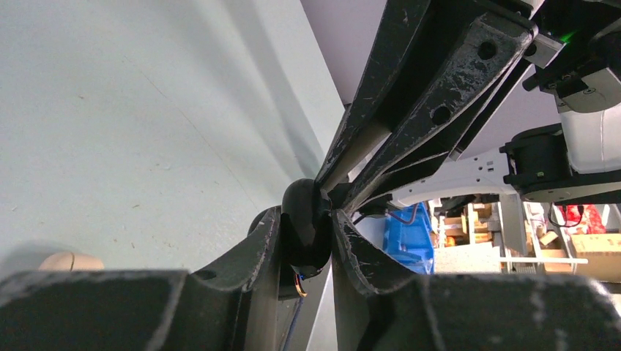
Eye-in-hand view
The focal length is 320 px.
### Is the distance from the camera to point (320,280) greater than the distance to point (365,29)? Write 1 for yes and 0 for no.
0

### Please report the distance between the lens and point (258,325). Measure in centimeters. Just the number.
7.3

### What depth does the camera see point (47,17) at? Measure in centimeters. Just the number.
25.8

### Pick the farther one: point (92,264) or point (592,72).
point (92,264)

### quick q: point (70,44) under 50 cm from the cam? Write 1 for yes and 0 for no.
1

